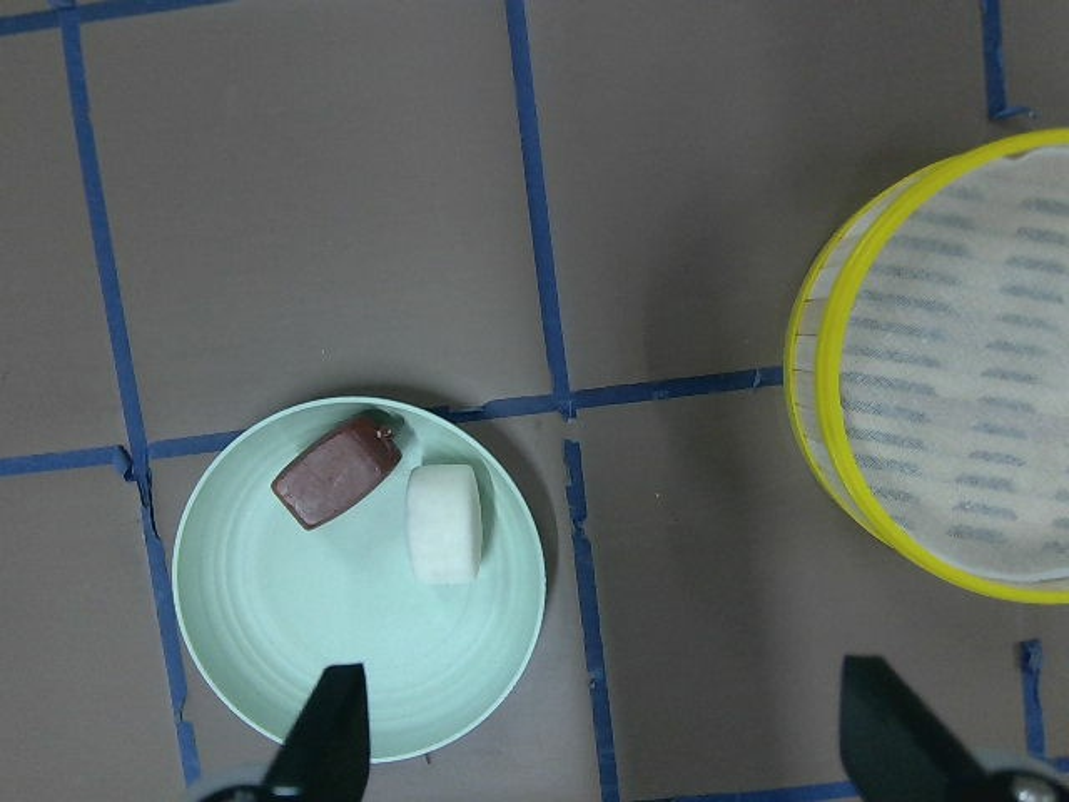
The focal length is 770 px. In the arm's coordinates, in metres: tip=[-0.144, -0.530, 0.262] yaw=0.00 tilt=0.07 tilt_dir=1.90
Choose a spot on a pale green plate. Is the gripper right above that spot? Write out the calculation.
Pale green plate: at (279, 602)
Spot straight below the gripper: (577, 485)
Gap right in the image ≈ -0.171 m
Gap up in the image ≈ -0.063 m
Image right, in the arm's axes = (cos(yaw), sin(yaw)) = (cos(0.00), sin(0.00)) = (1.000, 0.000)
Image up, in the arm's axes = (-sin(yaw), cos(yaw)) = (0.000, 1.000)
Move = gap right × image right + gap up × image up = -0.171 × (1.000, 0.000) + (-0.063) × (0.000, 1.000) = (-0.171, -0.063) m
New position = tip + move = (-0.144, -0.530) + (-0.171, -0.063) = (-0.315, -0.593) m
Distance to move = √((-0.171)² + (-0.063)²) = 0.182 m
Lined up (within 0.02 m)? 0.182 ≥ 0.02, so no
